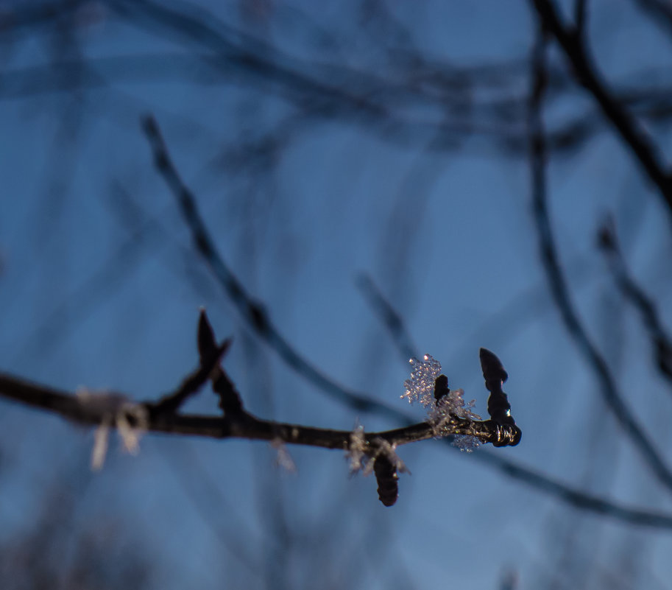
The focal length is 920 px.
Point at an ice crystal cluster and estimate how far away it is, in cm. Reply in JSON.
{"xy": [441, 406], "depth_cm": 13.1}
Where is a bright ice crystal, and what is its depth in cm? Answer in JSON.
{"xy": [422, 380], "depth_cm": 15.1}
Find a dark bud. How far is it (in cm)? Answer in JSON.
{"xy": [386, 480], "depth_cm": 12.6}
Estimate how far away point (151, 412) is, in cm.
11.5
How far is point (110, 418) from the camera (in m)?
0.113
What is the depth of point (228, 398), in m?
0.127
